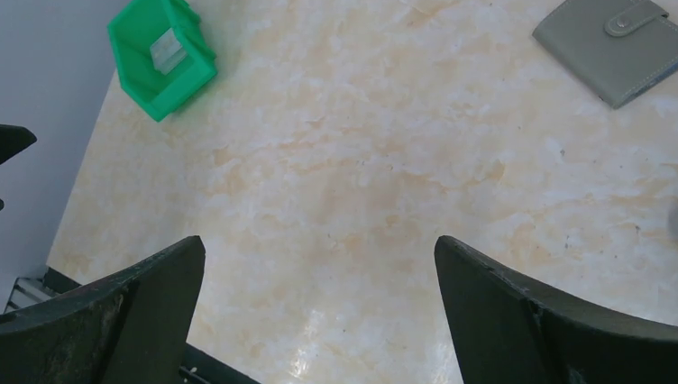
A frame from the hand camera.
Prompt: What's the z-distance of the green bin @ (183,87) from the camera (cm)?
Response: 54.7

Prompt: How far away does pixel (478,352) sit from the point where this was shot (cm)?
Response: 10.8

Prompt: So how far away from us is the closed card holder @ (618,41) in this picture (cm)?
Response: 33.5

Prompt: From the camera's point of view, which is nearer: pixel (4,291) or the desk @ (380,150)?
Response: desk @ (380,150)

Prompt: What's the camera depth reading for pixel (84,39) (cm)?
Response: 70.1

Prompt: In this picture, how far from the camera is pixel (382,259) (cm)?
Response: 40.1

